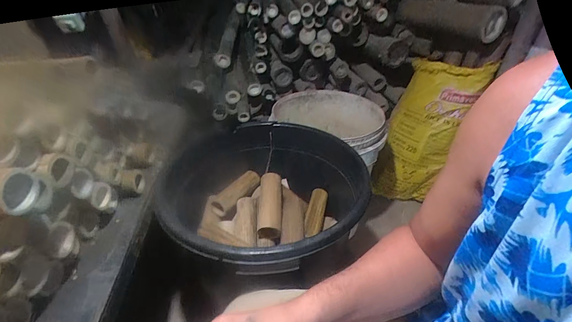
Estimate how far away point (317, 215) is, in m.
0.826
